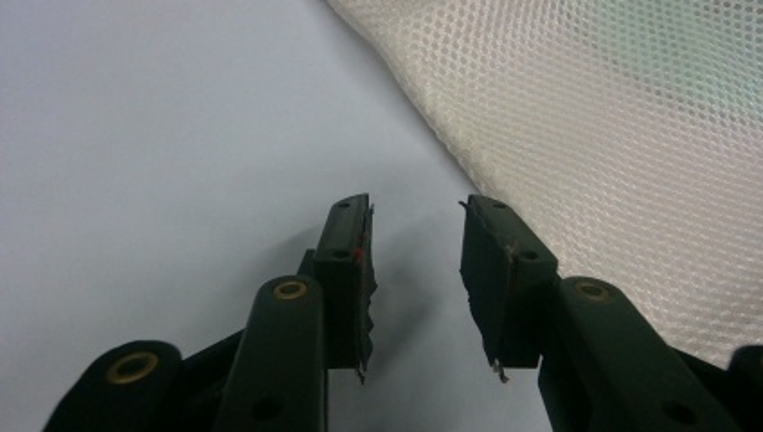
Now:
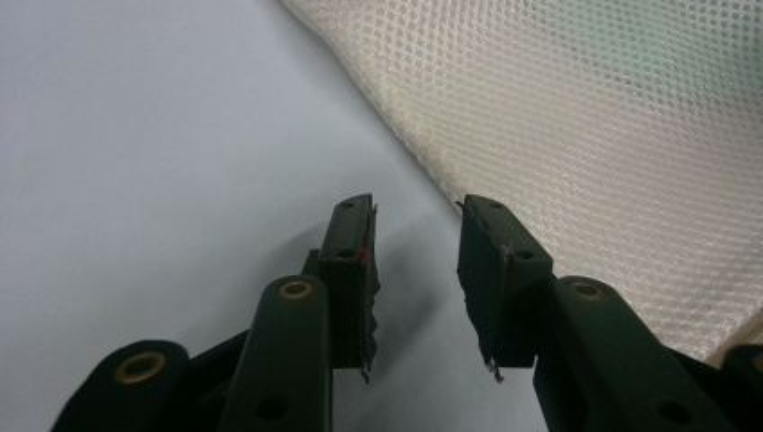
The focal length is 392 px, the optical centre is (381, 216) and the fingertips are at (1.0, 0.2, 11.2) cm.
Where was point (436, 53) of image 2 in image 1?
[480, 61]
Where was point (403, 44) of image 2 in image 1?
[449, 51]
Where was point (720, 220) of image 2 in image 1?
[760, 236]
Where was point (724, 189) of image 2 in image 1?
out of view
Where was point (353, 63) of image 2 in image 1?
[400, 68]
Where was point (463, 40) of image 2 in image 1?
[506, 49]
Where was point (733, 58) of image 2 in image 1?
out of view
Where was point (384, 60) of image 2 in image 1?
[430, 65]
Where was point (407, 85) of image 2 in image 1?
[451, 90]
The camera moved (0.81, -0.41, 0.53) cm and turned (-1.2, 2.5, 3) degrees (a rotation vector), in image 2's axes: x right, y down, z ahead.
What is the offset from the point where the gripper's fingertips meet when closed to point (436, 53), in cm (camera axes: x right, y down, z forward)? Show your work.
In image 1: (480, 61)
Lens distortion: small
With the camera's turn undone = (480, 61) rotated by (1.2, -2.5, -3) degrees = (454, 48)
Parallax in x = 454 − 436 = 18 px
Pixels from centre = 454 − 381 = 73 px
Depth = (focal length × move right − pixels from centre × move ahead) / parallax = (392 × 0.81 − 73 × 0.53) / 18 = (317.52 − 38.69) / 18 = 278.83 / 18 = 15.5 cm
Right of the camera = (x − centre x) × depth / focal length = (436 − 381) × 15.5 / 392 = 2.2 cm
Down from the camera = (y − centre y) × depth / focal length = (53 − 216) × 15.5 / 392 = -6.4 cm
From the fingertips = (right, down, depth) − fingertips = (2.2, -6.4, 15.5) − (1.0, 0.2, 11.2) = (1.2, -6.6, 4.3) cm
Between the fingers? no
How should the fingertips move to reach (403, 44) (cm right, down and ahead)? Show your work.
In image 1: (449, 51)
Lens distortion: small
With the camera's turn undone = (449, 51) rotated by (1.2, -2.5, -3) degrees = (423, 39)
Parallax in x = 423 − 403 = 20 px
Pixels from centre = 423 − 381 = 42 px
Depth = (focal length × move right − pixels from centre × move ahead) / parallax = (392 × 0.81 − 42 × 0.53) / 20 = (317.52 − 22.26) / 20 = 295.26 / 20 = 14.8 cm
Right of the camera = (x − centre x) × depth / focal length = (403 − 381) × 14.8 / 392 = 0.8 cm
Down from the camera = (y − centre y) × depth / focal length = (44 − 216) × 14.8 / 392 = -6.5 cm
From the fingertips = (right, down, depth) − fingertips = (0.8, -6.5, 14.8) − (1.0, 0.2, 11.2) = (-0.2, -6.7, 3.6) cm
Between the fingers? no
